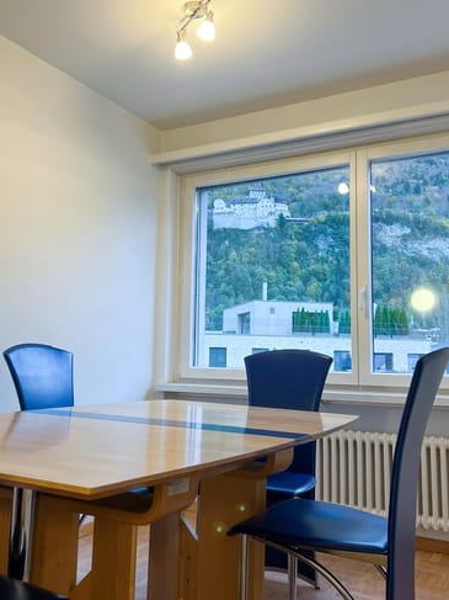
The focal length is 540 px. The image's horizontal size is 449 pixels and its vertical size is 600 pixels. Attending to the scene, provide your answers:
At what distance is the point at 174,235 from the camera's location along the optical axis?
153 inches

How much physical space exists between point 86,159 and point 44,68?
529 millimetres

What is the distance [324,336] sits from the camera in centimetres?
333

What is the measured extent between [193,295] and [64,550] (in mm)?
2646

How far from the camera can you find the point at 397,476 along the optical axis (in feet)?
4.03

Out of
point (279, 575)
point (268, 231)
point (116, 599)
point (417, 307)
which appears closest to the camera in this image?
point (116, 599)

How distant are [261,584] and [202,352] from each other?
2079 millimetres

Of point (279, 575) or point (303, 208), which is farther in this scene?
point (303, 208)

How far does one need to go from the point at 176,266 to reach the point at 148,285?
0.31 metres

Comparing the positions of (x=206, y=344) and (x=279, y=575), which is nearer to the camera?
(x=279, y=575)

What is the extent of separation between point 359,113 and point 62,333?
2.12 metres

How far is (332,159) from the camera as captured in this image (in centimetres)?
335

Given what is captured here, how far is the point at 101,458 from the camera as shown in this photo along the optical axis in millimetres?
1030

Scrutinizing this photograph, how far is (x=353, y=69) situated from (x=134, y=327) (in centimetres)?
201

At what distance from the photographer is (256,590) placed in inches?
70.1

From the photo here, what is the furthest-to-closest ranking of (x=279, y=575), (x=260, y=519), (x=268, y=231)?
(x=268, y=231)
(x=279, y=575)
(x=260, y=519)

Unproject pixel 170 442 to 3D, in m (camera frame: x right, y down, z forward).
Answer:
(-0.13, 0.33, 1.26)

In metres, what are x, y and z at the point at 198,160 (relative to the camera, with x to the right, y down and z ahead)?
(-0.18, -0.95, 3.68)

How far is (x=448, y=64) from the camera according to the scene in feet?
9.47

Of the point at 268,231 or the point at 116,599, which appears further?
the point at 268,231

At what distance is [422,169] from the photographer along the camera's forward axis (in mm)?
3146

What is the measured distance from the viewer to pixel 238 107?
3.44m

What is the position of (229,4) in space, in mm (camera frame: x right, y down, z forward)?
(21, -1305, 2365)
